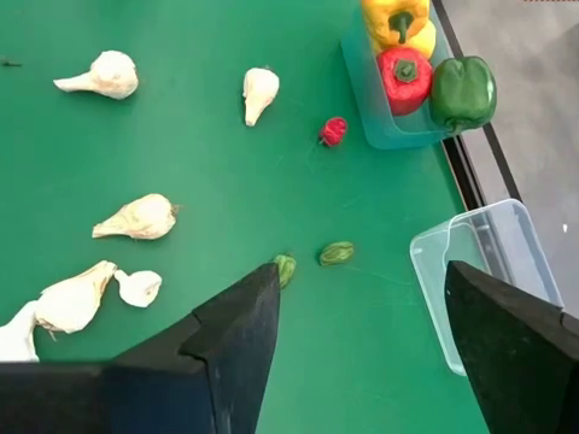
### Relative to the pale garlic bulb at (139, 285), is the camera's pointing error a rightward one?
Yes.

### Which way should the wrist camera pan, left or right, to bring the pale garlic bulb at (139, 285) to the middle of the image?
Left.

